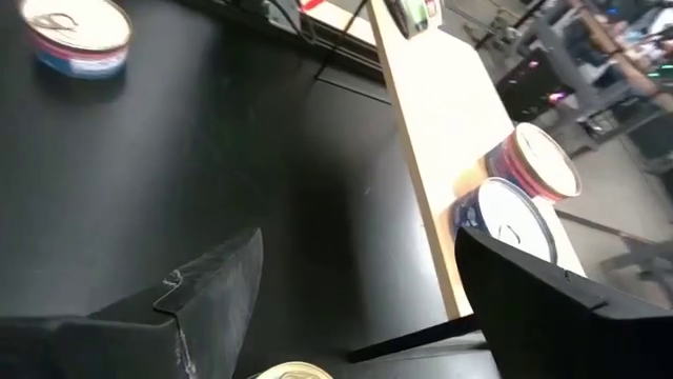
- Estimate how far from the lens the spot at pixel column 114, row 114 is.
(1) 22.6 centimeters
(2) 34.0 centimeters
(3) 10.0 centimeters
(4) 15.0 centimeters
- (2) 34.0 centimeters
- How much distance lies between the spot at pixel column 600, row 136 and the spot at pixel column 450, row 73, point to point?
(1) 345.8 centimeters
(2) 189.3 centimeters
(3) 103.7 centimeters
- (1) 345.8 centimeters
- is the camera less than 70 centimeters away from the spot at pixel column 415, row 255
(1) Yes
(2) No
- (1) Yes
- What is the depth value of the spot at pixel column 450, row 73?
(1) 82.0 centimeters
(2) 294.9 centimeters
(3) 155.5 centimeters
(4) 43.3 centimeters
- (4) 43.3 centimeters
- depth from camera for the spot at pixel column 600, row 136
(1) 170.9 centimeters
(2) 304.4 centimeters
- (2) 304.4 centimeters
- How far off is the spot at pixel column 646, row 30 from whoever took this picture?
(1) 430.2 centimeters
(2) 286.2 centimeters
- (2) 286.2 centimeters
